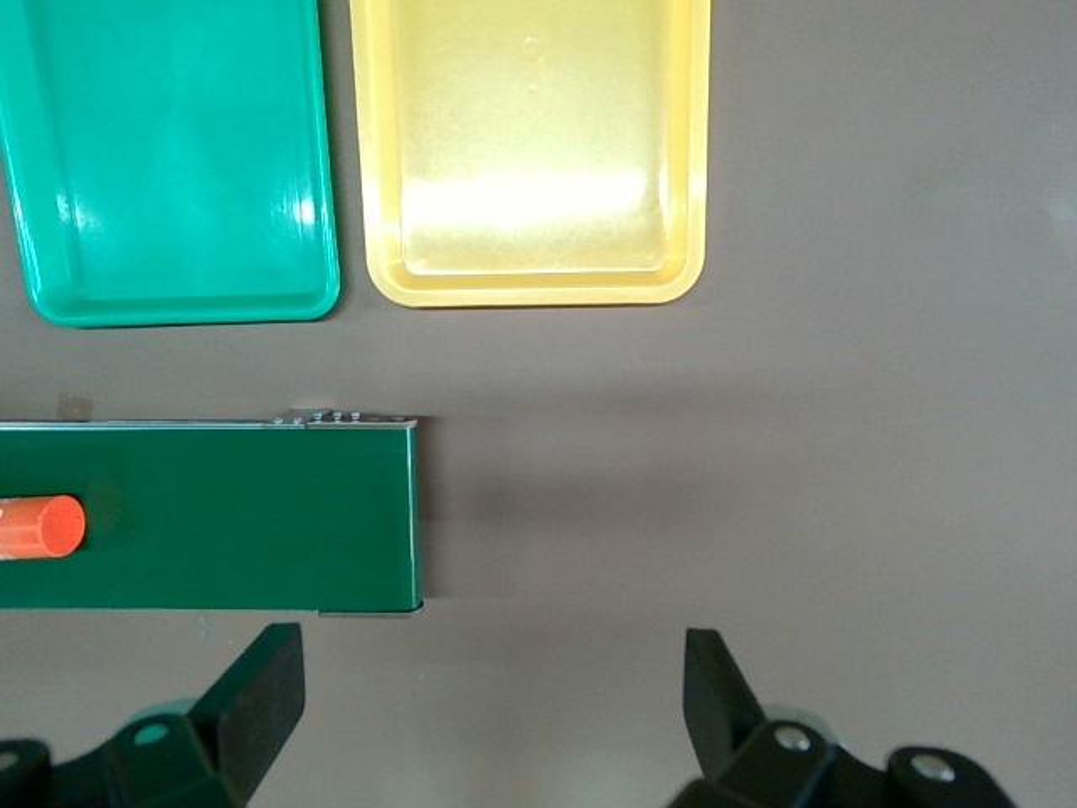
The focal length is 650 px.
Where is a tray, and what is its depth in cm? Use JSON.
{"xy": [532, 130], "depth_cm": 51.4}
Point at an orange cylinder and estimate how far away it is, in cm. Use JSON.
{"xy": [39, 526], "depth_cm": 46.9}
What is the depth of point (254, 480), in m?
0.500
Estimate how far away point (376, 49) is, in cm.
48.6
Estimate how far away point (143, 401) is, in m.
0.559
